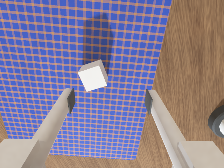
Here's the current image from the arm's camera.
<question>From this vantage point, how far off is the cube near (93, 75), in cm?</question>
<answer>roughly 25.2 cm</answer>
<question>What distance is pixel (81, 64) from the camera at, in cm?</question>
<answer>roughly 28.6 cm</answer>
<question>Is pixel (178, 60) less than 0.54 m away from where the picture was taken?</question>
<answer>yes</answer>
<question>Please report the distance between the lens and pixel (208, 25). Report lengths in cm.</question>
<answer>roughly 25.1 cm</answer>
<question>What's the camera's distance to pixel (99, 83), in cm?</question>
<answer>roughly 25.8 cm</answer>
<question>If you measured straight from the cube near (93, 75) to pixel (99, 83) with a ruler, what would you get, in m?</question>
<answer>roughly 0.018 m</answer>
